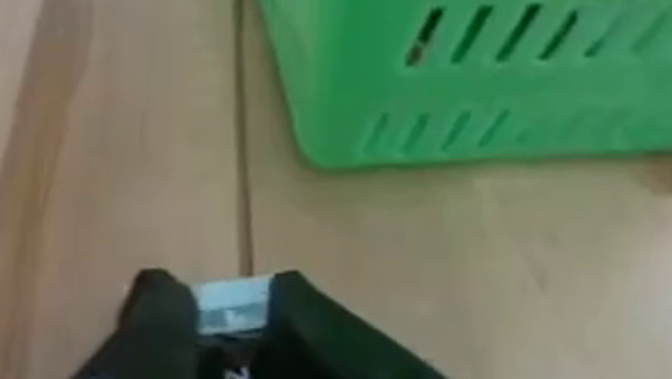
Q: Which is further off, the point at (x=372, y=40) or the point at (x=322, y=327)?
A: The point at (x=372, y=40)
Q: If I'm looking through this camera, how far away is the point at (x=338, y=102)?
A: 6.1 inches
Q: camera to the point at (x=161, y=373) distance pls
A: 2.8 inches
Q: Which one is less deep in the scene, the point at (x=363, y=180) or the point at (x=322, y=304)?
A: The point at (x=322, y=304)
